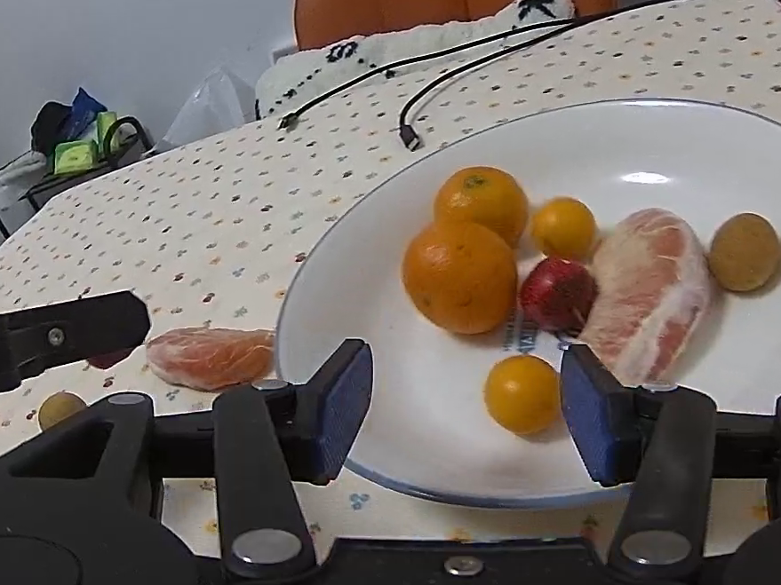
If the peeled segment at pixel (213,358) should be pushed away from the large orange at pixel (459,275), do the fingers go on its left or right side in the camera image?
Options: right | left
right
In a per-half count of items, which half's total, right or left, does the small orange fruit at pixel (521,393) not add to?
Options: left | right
left
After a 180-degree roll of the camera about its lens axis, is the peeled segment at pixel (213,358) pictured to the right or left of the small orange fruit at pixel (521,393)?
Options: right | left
right
